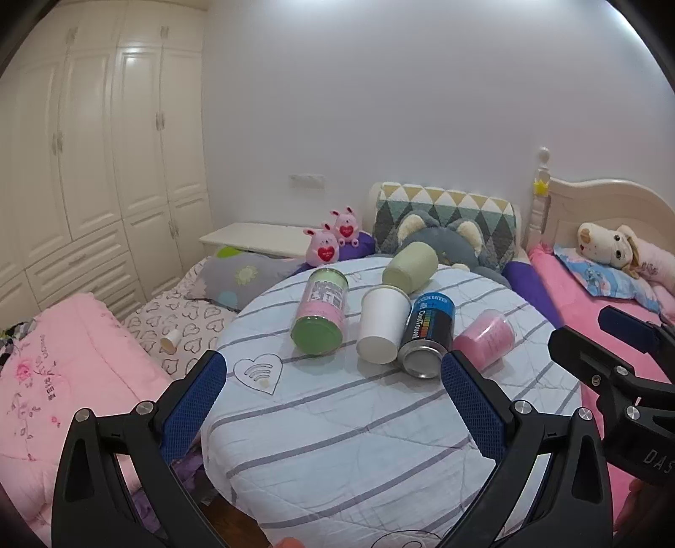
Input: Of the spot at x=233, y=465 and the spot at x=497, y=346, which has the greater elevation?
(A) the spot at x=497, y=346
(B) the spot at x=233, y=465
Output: A
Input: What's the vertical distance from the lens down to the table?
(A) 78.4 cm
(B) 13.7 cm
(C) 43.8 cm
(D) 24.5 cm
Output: D
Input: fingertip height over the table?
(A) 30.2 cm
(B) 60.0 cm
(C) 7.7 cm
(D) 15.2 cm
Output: D
